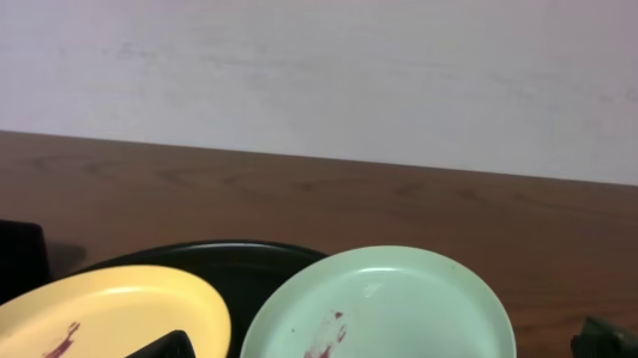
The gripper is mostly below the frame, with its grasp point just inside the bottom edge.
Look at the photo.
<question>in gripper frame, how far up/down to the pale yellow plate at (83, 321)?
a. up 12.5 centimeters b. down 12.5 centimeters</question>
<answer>b</answer>
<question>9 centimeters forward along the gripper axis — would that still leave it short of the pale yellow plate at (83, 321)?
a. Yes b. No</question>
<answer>a</answer>
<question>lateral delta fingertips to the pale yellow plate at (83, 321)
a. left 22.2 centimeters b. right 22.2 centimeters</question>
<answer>a</answer>
